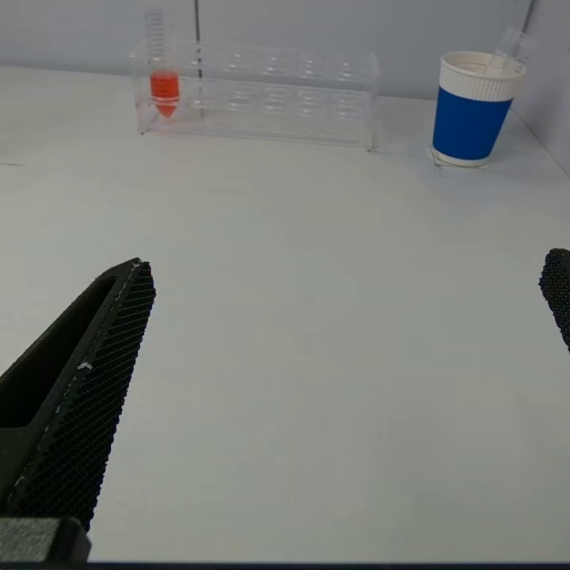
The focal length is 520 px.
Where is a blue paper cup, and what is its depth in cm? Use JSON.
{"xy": [474, 93], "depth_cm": 45.7}
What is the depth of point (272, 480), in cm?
23.3
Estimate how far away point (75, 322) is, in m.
0.101
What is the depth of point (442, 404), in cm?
27.4
